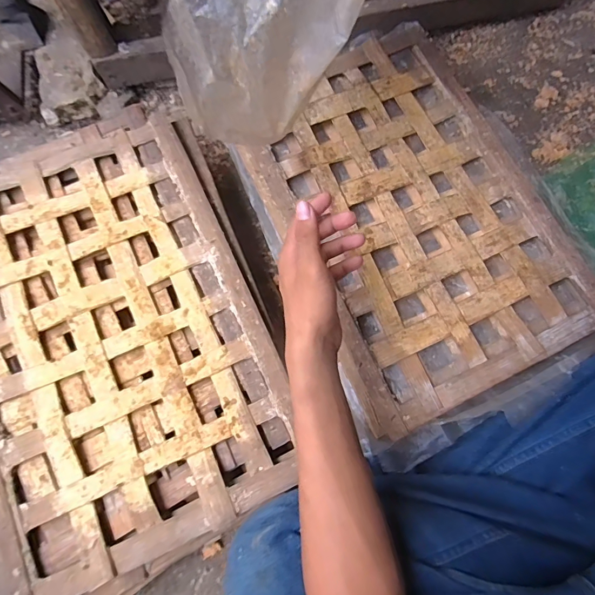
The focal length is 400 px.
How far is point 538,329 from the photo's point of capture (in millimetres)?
468

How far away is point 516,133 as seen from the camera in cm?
66.1

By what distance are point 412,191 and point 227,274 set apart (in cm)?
27.9

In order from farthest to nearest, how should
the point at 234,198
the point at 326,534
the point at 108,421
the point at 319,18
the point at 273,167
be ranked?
the point at 234,198, the point at 273,167, the point at 108,421, the point at 319,18, the point at 326,534

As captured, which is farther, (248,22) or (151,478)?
(151,478)

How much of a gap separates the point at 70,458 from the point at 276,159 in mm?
450

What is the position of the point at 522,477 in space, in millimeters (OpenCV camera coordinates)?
(256, 203, 420)

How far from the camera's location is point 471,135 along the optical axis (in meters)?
0.555

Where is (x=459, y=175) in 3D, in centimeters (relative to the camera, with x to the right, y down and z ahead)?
(23.6, -17.6, 54.8)

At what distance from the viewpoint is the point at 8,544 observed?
1.540 ft

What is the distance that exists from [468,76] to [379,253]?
0.448 meters

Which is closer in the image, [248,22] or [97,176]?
[248,22]

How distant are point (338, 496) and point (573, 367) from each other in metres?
0.339

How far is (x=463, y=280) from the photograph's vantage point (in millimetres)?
507

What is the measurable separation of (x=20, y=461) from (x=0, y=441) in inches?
1.26

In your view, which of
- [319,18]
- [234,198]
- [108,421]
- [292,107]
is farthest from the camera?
[234,198]

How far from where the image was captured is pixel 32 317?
0.550 m

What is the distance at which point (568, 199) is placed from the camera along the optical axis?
0.592 meters

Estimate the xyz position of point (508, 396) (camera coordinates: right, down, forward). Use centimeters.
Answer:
(26.1, 12.2, 45.8)

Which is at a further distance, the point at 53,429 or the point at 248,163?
the point at 248,163

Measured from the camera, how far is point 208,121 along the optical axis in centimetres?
46.7

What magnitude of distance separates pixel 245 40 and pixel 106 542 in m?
0.520

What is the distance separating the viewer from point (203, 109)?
459 millimetres
